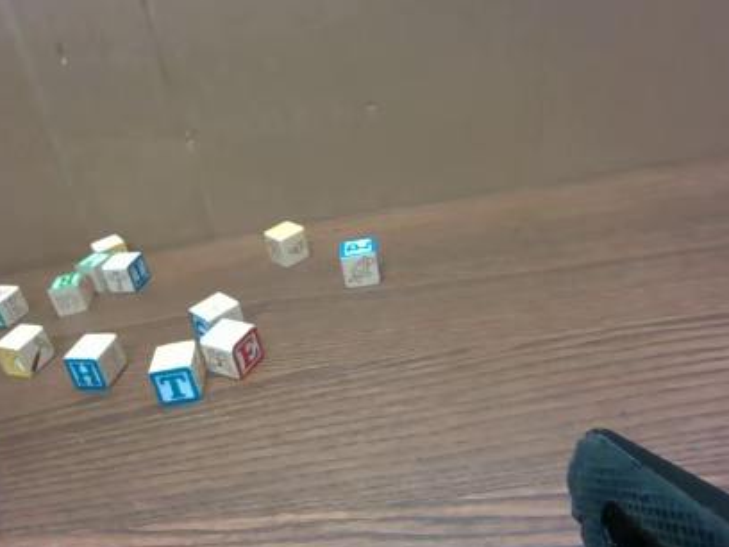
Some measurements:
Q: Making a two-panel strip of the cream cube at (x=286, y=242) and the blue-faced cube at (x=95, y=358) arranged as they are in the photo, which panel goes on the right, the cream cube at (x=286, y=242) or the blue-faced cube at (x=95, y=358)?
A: the cream cube
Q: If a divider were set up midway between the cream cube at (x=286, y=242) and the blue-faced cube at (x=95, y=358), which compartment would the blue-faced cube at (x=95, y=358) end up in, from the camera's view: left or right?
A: left
